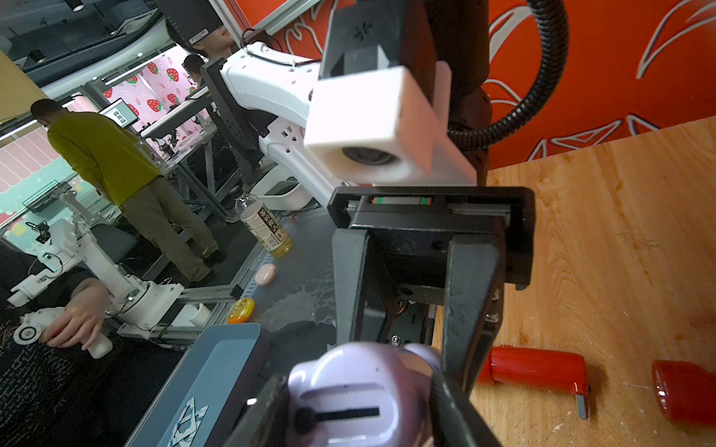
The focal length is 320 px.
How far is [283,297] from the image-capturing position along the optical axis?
0.691 m

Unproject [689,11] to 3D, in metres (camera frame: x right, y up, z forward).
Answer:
(0.482, 0.288, 0.445)

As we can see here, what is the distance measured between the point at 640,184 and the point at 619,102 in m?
0.173

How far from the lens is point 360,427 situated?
0.272 ft

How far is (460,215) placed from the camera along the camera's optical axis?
5.63 inches

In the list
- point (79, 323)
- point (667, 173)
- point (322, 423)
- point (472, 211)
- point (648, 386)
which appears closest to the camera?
point (322, 423)

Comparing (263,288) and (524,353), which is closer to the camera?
(524,353)

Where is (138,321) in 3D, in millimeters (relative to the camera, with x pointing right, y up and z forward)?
(-582, -241, 852)

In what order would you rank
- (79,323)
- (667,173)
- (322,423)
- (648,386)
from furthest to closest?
(79,323) > (667,173) > (648,386) > (322,423)

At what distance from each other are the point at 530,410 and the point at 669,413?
4.38 inches

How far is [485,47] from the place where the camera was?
0.171 metres

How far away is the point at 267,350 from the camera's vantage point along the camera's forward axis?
1.944ft

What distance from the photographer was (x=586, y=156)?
54.6cm

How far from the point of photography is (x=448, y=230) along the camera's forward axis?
13.9cm

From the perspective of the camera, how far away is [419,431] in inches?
3.35

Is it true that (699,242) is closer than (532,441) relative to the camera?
No

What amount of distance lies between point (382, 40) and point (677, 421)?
0.377 metres

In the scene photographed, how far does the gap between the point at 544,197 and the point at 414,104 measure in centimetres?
52.7

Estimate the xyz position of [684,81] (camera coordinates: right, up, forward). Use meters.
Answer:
(0.526, 0.214, 0.497)

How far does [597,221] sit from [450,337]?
452 millimetres

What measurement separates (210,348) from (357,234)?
25.66 inches

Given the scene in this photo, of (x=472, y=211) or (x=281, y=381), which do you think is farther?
(x=472, y=211)

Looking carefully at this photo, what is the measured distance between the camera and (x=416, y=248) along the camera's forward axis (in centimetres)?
15.4
